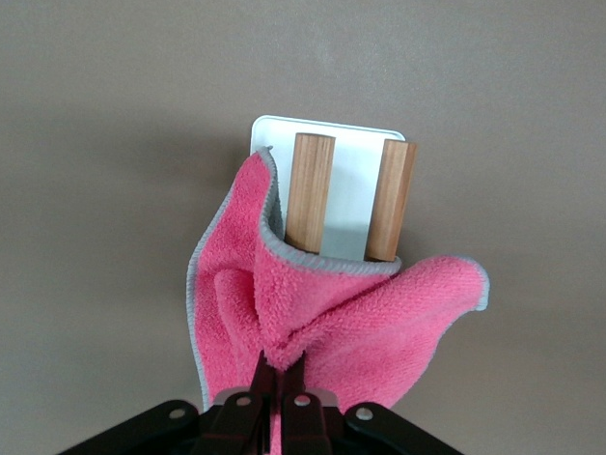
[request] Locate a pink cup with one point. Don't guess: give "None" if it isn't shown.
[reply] None
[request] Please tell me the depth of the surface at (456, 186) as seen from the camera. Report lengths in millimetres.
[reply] About 268 mm
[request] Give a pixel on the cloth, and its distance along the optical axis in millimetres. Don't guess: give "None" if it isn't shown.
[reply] (365, 314), 161 mm
